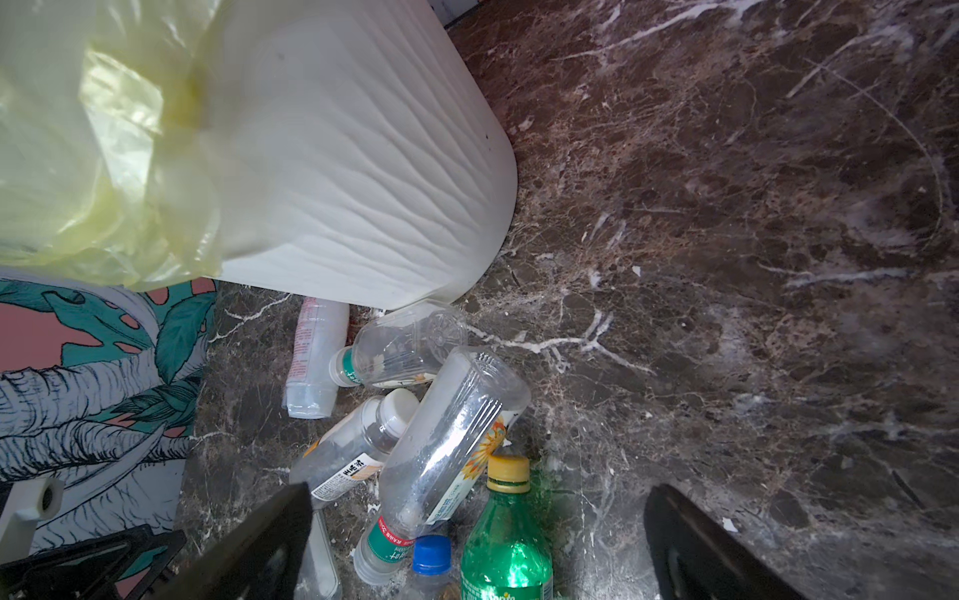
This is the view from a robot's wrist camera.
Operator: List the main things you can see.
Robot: Plastic bottles, white bin, yellow bag, marble-patterned floor
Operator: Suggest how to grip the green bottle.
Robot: Grip gently around its body, without crushing it
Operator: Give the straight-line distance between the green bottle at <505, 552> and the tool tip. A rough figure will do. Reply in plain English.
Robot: The straight-line distance between the gripper tips and the green bottle at <505, 552> is 16 centimetres.
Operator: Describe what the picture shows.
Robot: Several empty-looking plastic bottles lie on a dark marble-patterned surface beside a white bin lined with a yellow plastic bag.
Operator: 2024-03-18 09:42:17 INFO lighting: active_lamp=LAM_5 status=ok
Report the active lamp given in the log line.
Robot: LAM_5
